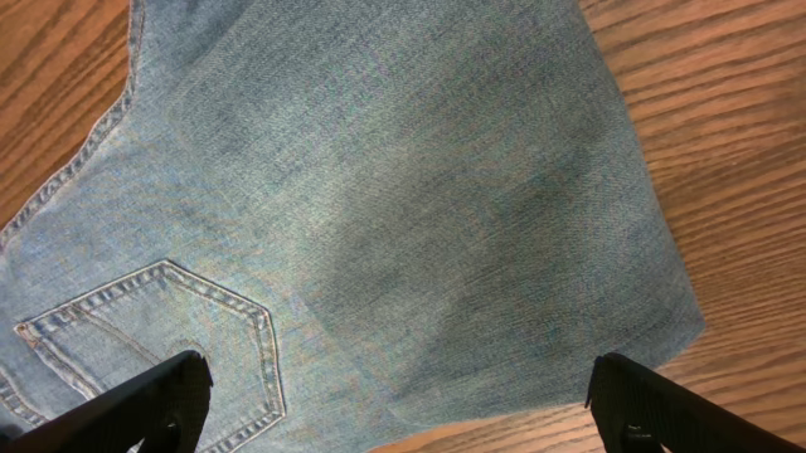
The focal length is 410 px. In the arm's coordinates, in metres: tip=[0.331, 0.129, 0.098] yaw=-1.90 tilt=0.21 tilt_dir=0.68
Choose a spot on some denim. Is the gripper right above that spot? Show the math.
Denim: at (348, 209)
Going straight down, the gripper lands at: (440, 228)
Gap right in the image ≈ -0.046 m
Gap up in the image ≈ 0.007 m
Image right, in the arm's axes = (cos(yaw), sin(yaw)) = (cos(-1.90), sin(-1.90)) = (-0.323, -0.946)
Image up, in the arm's axes = (-sin(yaw), cos(yaw)) = (0.946, -0.323)
Move = gap right · image right + gap up · image up = -0.046 · (-0.323, -0.946) + 0.007 · (0.946, -0.323) = (0.021, 0.041) m
Target = tip + move = (0.331, 0.129) + (0.021, 0.041) = (0.352, 0.170) m
Distance to move = √(0.021² + 0.041²) = 0.046 m
Lined up (within 0.02 m)? 0.046 ≥ 0.02, so no
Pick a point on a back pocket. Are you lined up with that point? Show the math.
Back pocket: at (160, 313)
Going straight down, the gripper lands at: (440, 228)
Gap right in the image ≈ -0.168 m
Gap up in the image ≈ -0.067 m
Image right, in the arm's axes = (cos(yaw), sin(yaw)) = (cos(-1.90), sin(-1.90)) = (-0.323, -0.946)
Image up, in the arm's axes = (-sin(yaw), cos(yaw)) = (0.946, -0.323)
Move = gap right · image right + gap up · image up = -0.168 · (-0.323, -0.946) + (-0.067) · (0.946, -0.323) = (-0.009, 0.181) m
Target = tip + move = (0.331, 0.129) + (-0.009, 0.181) = (0.322, 0.310) m
Distance to move = √((-0.009)² + 0.181²) = 0.181 m
Lined up (within 0.02 m)? 0.181 ≥ 0.02, so no
